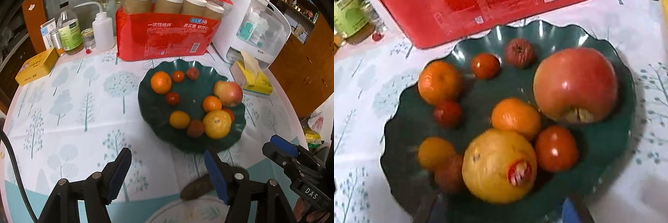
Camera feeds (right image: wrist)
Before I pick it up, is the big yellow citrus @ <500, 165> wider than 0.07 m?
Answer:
No
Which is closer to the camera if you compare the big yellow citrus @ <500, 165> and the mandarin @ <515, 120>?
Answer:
big yellow citrus
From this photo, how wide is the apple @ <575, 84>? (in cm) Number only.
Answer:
6.6
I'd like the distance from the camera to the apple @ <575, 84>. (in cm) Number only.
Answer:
21.3
